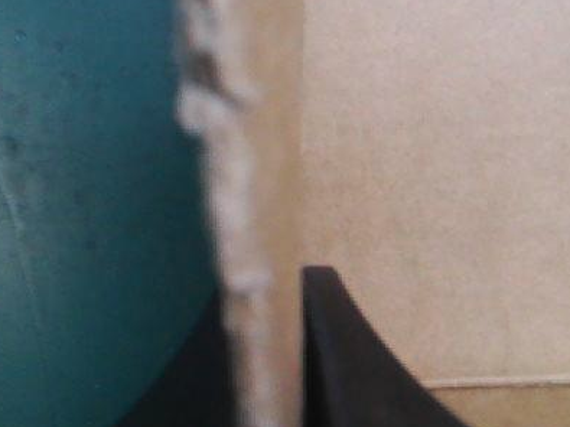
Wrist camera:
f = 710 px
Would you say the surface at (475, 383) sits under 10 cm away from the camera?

No

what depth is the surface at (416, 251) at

About 17.5 cm

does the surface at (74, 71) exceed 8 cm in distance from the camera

Yes

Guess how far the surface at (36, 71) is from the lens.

About 17.5 cm

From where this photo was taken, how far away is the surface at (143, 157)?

About 18.2 cm

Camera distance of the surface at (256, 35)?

About 15.8 cm

